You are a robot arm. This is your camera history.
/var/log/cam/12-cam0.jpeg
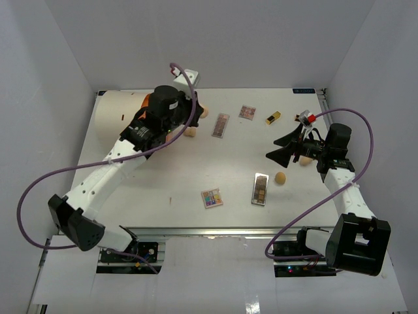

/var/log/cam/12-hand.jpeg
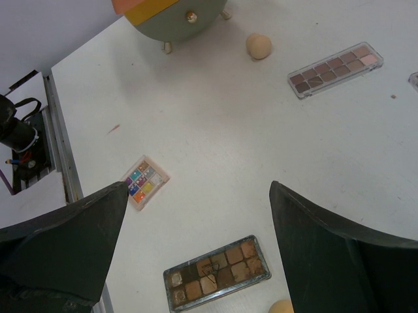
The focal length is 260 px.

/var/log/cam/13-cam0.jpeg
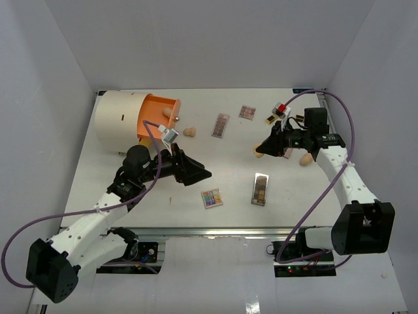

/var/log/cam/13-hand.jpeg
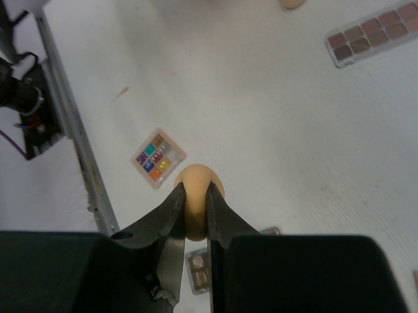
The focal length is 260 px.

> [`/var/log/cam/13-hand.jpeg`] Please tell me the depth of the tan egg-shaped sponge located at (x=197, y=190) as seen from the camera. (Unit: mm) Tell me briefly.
128 millimeters.
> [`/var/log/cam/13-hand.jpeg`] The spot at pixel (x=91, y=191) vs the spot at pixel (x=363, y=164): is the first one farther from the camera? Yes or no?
Yes.
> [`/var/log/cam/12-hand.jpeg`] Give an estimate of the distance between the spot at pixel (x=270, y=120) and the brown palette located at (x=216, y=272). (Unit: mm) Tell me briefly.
My estimate is 234 millimeters.
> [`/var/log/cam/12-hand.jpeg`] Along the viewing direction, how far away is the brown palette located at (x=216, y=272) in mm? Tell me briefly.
It's 314 millimeters away.
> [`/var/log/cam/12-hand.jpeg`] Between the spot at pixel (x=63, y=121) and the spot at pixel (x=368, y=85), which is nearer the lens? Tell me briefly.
The spot at pixel (x=368, y=85).
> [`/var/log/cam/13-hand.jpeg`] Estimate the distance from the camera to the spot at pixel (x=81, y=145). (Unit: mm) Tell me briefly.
Depth: 487 millimeters.
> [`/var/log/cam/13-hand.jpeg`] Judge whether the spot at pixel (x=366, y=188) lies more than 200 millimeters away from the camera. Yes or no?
Yes.
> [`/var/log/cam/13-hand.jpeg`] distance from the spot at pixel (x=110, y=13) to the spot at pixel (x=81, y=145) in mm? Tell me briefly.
Roughly 295 millimeters.
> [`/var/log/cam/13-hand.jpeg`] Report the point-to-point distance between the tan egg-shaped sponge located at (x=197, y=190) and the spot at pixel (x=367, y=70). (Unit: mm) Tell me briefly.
About 310 millimeters, straight-line.
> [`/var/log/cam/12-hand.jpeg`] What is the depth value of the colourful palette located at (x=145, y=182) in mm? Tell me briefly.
The depth is 421 millimeters.
